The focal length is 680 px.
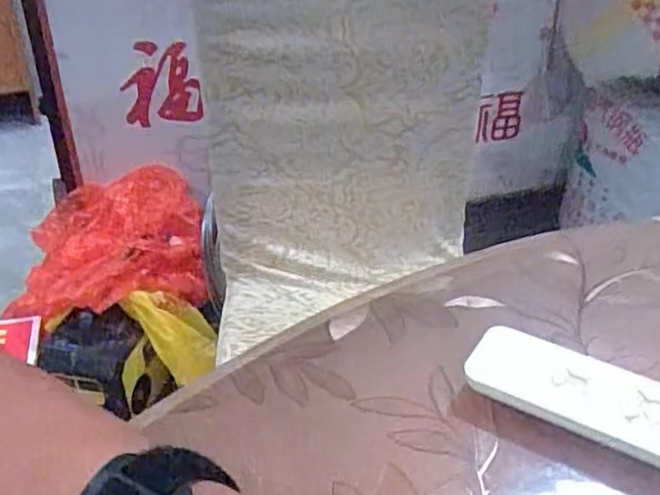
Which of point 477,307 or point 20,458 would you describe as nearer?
point 20,458

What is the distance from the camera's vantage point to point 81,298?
3.878ft

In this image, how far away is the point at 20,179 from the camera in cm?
205.1

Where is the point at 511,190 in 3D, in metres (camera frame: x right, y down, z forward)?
(0.440, -0.137, 1.644)

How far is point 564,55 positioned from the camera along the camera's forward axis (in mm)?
1387

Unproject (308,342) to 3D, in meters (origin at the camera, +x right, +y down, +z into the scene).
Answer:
(-0.013, 0.056, 0.404)

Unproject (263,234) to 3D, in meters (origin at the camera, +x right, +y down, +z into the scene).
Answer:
(-0.100, -0.019, 1.025)

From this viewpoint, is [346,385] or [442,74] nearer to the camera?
[346,385]

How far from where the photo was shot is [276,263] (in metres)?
1.036

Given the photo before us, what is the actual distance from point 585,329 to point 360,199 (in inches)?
24.46

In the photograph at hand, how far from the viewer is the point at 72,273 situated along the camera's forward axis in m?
1.217

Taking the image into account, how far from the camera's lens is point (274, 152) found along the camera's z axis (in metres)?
0.969

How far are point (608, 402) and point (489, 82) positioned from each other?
118.9 centimetres

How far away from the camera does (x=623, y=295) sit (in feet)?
1.454

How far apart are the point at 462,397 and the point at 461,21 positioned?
633 mm

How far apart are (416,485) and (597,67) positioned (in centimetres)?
113.6

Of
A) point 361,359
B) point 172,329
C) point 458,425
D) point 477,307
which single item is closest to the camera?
point 458,425

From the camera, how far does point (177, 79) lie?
48.49 inches

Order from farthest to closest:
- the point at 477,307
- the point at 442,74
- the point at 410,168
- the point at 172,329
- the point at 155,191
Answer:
the point at 155,191
the point at 172,329
the point at 410,168
the point at 442,74
the point at 477,307

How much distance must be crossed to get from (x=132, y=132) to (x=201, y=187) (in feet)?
0.589

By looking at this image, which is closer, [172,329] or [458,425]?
[458,425]

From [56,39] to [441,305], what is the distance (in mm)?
1202

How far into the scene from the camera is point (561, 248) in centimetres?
48.0
